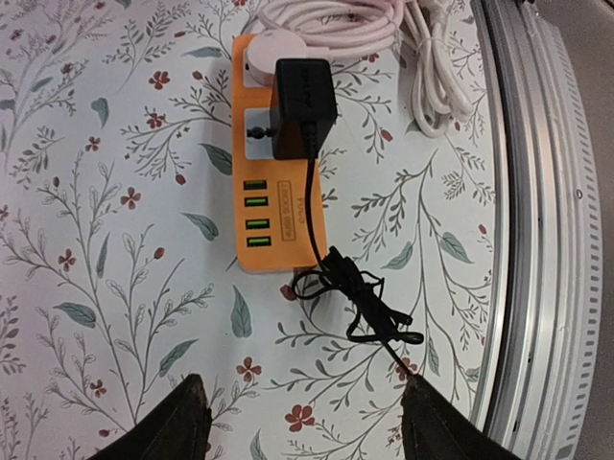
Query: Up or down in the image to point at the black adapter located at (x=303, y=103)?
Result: up
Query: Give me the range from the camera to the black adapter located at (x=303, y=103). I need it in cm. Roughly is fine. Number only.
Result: 14
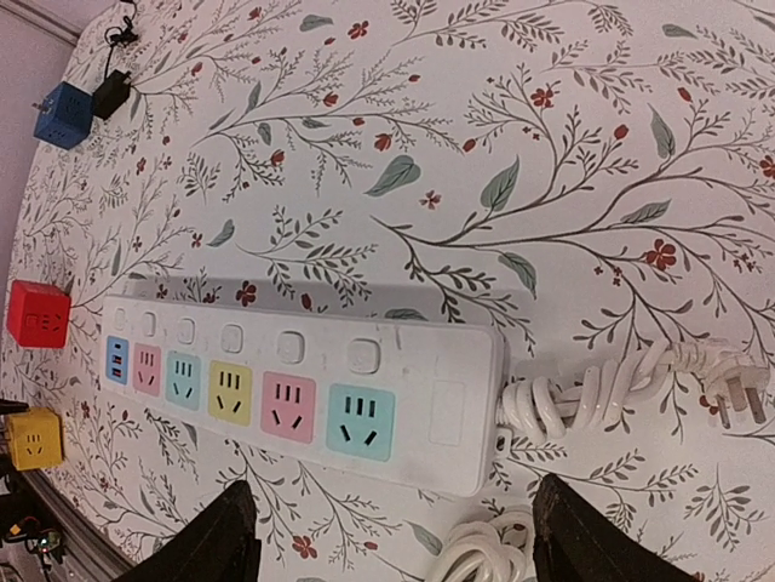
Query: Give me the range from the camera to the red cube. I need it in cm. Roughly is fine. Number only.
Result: 32
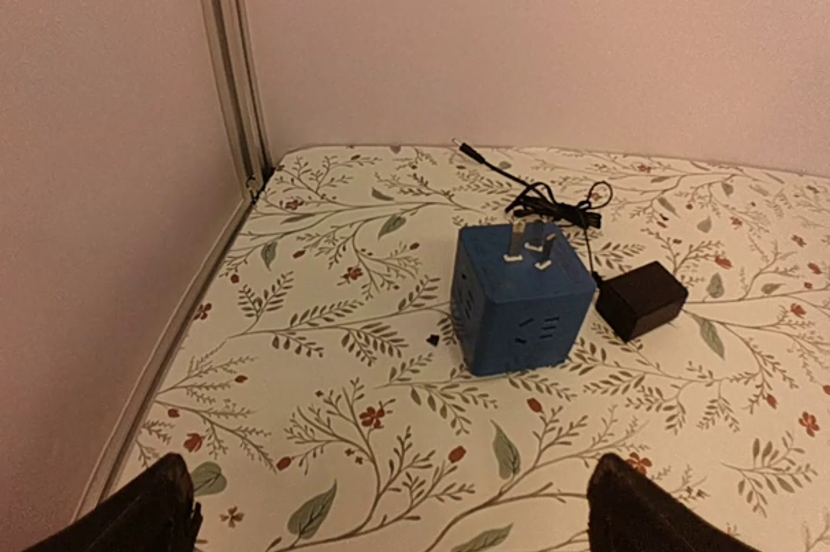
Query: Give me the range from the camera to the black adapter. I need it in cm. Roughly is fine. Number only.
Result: 25
